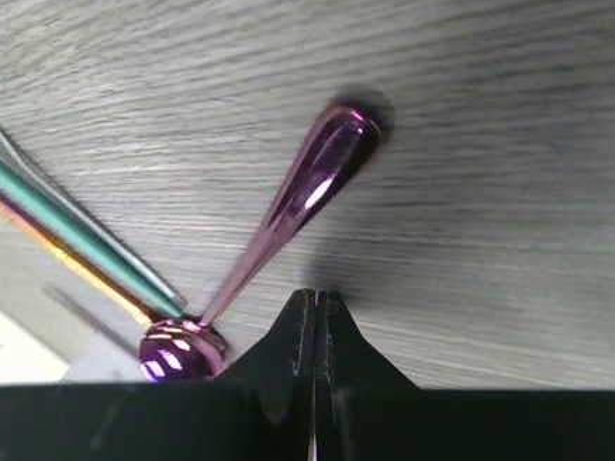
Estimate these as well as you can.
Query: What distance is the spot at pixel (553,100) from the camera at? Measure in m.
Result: 0.071 m
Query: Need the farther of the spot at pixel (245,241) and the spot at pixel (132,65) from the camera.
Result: the spot at pixel (245,241)
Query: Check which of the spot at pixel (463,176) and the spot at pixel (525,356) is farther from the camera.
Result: the spot at pixel (525,356)
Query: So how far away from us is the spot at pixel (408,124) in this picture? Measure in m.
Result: 0.086 m
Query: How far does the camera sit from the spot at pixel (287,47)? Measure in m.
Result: 0.086 m
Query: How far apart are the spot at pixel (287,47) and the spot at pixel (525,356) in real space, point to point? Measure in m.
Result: 0.088 m
